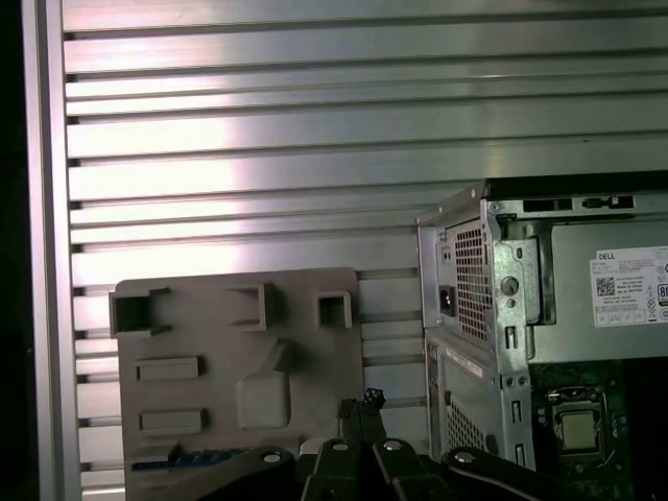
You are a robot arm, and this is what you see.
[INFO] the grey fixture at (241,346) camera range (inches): 14.6
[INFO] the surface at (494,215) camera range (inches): 8.6
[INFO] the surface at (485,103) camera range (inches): 15.4
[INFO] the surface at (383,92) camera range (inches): 15.3
